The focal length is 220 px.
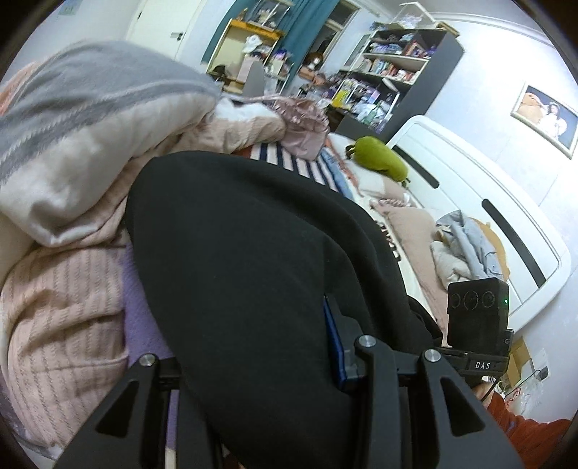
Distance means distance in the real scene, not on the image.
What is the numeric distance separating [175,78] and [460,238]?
0.879 m

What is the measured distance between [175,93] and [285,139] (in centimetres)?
82.4

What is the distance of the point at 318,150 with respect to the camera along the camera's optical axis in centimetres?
99.7

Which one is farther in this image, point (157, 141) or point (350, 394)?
point (157, 141)

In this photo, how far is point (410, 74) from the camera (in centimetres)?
119.0

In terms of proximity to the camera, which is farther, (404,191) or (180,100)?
(404,191)

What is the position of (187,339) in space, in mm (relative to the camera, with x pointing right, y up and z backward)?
(-36, -34, -66)

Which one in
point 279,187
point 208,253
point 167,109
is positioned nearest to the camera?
point 208,253

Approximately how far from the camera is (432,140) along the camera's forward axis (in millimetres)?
1128

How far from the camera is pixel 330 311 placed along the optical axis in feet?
0.300

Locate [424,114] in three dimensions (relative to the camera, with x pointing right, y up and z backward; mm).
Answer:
(1102, 1043, -1321)

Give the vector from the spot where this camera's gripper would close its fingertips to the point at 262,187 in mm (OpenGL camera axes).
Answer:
(-18, 72, -15)

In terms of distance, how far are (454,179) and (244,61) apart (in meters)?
2.386

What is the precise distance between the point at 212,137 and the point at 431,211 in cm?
115.4

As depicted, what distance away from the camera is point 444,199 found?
1.012m

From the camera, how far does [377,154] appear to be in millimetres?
1050

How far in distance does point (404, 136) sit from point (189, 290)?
5.753 feet

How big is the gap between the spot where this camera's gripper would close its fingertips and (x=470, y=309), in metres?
0.235

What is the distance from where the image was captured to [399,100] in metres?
1.365

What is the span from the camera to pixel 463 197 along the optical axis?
90.5cm

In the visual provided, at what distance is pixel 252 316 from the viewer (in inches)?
2.99

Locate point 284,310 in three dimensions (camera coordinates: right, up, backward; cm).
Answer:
(-0.2, -2.6, -8.2)

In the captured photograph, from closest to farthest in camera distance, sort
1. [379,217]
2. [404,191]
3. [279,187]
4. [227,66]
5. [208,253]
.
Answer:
[208,253], [279,187], [379,217], [404,191], [227,66]

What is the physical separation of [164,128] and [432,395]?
319 mm

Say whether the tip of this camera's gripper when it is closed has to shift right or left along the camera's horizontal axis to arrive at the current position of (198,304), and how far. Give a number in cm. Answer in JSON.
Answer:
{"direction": "left", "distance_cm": 3.3}

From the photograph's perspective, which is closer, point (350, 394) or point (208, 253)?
point (350, 394)

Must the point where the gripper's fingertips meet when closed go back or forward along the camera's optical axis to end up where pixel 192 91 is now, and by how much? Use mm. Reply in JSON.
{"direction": "forward", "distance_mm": 110}
